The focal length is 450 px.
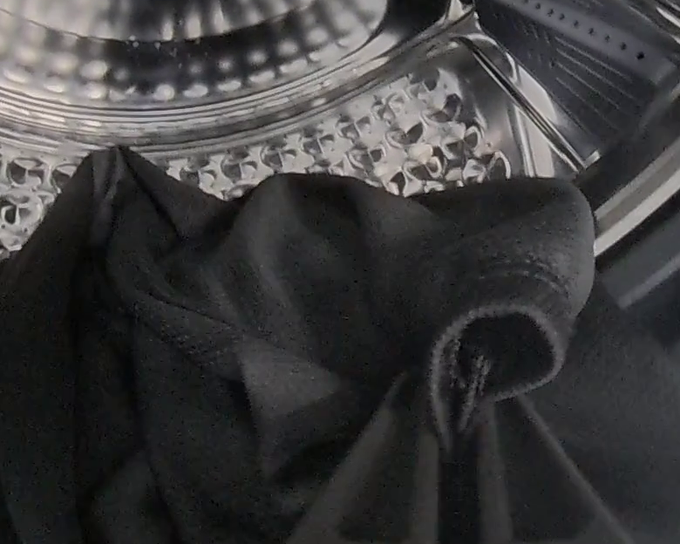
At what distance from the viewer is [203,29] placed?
0.823ft

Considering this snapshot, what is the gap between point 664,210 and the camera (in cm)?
9.2

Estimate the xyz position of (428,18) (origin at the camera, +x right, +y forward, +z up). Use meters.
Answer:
(0.056, 0.270, 0.170)

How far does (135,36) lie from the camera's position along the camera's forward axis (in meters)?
0.244

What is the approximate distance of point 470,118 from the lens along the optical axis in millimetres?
257

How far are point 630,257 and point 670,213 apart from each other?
1.5 cm

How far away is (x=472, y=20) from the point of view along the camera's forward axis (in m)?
0.263

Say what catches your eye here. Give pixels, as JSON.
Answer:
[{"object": "black garment", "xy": [272, 370]}]

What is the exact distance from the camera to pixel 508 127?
0.245 meters

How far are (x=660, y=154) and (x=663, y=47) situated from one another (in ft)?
0.331

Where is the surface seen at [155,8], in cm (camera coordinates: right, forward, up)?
(-11.5, 23.1, 14.3)

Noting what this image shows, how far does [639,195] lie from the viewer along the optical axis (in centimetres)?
9.6

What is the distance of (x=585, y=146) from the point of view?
0.204 m
